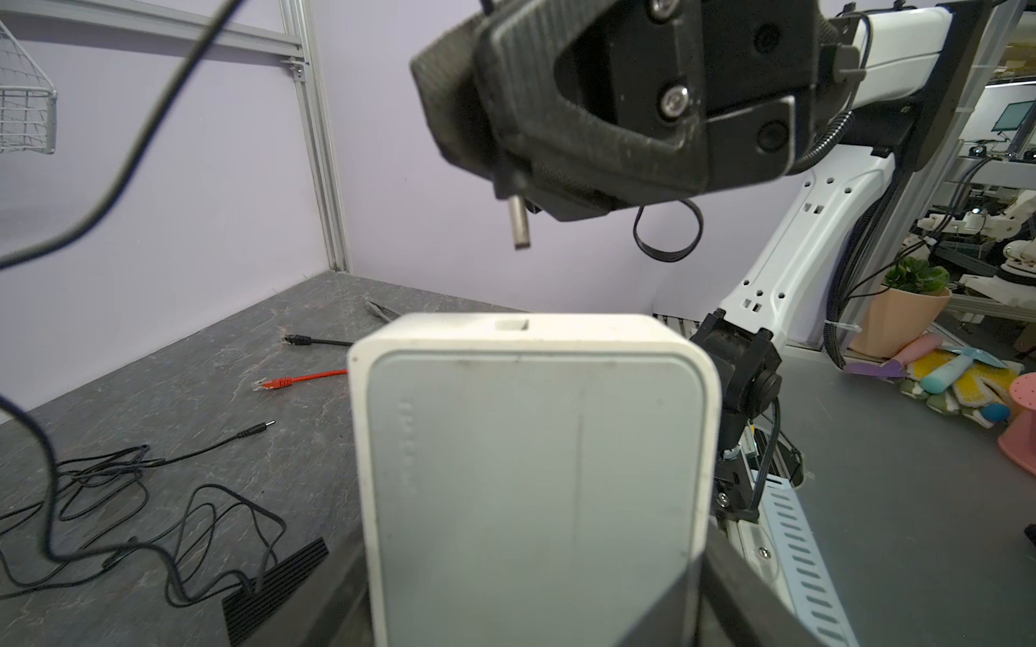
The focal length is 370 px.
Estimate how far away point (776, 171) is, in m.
0.103
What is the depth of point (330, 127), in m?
0.747
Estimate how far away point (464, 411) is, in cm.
6.8
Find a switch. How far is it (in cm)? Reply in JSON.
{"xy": [533, 448], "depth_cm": 6.9}
